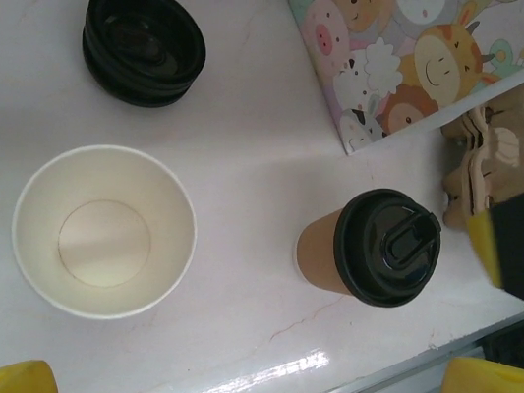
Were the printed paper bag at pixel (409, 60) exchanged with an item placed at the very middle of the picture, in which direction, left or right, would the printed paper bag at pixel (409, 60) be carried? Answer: Left.
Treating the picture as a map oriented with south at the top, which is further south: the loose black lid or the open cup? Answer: The loose black lid.
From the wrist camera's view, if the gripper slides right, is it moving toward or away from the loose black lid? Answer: Away from.
